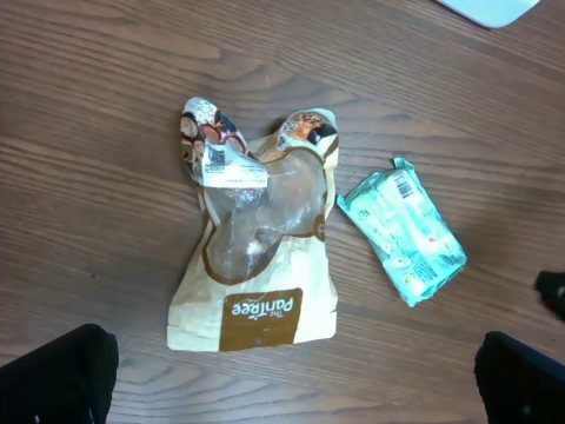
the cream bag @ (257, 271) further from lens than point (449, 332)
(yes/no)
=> no
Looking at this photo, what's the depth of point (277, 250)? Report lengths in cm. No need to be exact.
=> 32
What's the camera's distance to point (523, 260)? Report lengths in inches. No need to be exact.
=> 15
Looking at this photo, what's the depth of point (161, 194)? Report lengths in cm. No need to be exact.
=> 34
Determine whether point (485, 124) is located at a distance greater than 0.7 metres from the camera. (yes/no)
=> no
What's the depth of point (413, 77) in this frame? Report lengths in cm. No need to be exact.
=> 36
